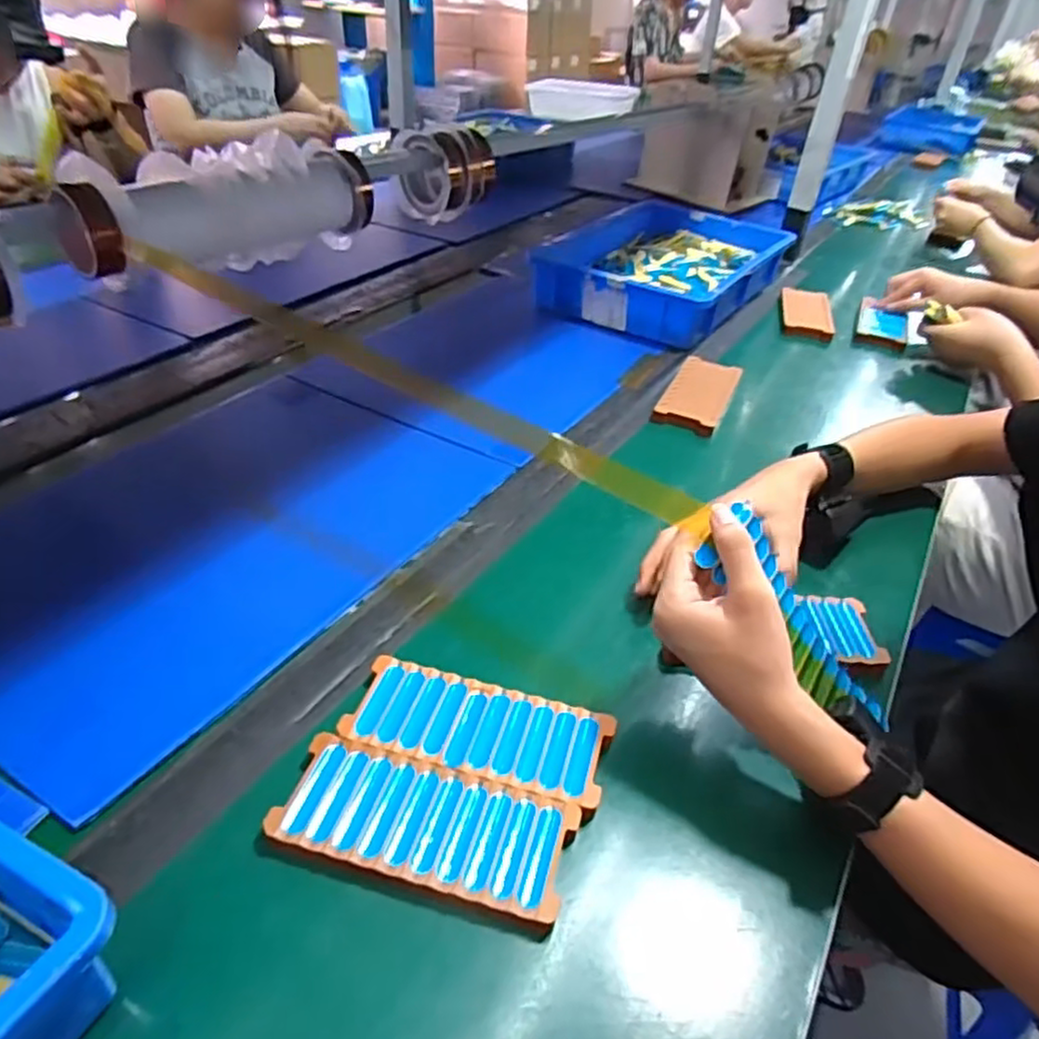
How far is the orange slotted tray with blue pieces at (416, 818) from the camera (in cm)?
41.6
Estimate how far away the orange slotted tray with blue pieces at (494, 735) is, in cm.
47.4
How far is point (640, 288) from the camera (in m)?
1.08
